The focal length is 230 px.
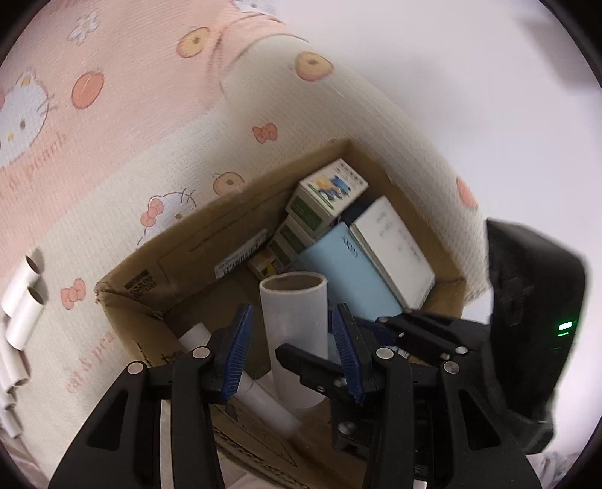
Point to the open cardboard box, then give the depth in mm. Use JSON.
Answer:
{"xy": [188, 244], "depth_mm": 159}

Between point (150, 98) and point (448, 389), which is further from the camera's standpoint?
point (150, 98)

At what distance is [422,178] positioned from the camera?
24.1 cm

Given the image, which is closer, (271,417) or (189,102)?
(271,417)

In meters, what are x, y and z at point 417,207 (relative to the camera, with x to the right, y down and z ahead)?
(0.143, -0.052, 0.251)

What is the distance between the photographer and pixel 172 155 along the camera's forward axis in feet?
1.121

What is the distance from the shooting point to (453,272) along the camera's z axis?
0.246m

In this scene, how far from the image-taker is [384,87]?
11.06 inches

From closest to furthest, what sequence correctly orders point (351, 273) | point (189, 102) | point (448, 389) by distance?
1. point (448, 389)
2. point (351, 273)
3. point (189, 102)

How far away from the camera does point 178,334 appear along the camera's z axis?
25.0cm

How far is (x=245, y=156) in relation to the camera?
0.389 m

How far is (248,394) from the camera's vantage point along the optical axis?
0.746ft

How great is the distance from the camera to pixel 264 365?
26.8 centimetres

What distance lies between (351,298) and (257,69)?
35.1 centimetres

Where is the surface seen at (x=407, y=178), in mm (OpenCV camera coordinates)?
(133, -88, 252)

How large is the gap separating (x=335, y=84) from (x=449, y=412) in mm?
347

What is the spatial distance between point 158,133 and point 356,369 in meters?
0.435

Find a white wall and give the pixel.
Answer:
(470, 93)

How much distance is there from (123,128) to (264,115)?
242 mm

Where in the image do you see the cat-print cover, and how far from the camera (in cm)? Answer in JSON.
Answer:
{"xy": [112, 210], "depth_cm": 27.2}
